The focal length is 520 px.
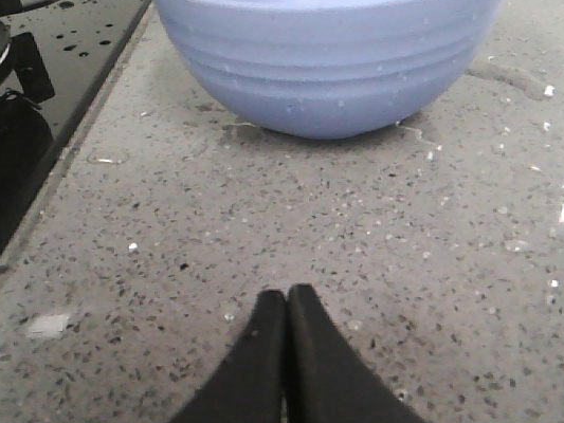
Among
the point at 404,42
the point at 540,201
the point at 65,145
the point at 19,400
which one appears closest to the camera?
the point at 19,400

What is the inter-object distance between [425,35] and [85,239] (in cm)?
13.8

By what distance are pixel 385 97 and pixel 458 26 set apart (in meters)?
0.034

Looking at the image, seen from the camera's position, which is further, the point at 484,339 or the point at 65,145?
the point at 65,145

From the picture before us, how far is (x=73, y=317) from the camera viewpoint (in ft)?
0.538

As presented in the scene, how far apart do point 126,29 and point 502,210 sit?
264 mm

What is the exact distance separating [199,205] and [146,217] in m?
0.020

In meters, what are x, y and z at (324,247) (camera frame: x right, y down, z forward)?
(0.015, 0.013, 0.181)

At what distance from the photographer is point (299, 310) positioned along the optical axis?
10.1 cm

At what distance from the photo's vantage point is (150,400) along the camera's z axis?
0.463 ft

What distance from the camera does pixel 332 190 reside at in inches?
8.09

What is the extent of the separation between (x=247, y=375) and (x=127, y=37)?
0.998ft

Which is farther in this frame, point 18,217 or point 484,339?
point 18,217

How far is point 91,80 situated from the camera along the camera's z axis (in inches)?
11.07

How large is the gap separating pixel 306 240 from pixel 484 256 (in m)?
0.060

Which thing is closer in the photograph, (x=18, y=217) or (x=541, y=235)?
(x=541, y=235)

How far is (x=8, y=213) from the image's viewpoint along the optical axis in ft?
0.654

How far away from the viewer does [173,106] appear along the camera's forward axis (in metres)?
0.267

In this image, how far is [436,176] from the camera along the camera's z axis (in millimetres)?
209

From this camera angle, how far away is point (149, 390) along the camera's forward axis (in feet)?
0.470

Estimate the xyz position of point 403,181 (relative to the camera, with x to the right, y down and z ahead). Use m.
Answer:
(0.049, -0.012, 0.207)

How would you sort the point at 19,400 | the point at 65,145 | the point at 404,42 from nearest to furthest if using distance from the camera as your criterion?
1. the point at 19,400
2. the point at 404,42
3. the point at 65,145

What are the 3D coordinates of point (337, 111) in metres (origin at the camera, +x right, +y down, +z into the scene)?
(0.021, -0.038, 0.195)
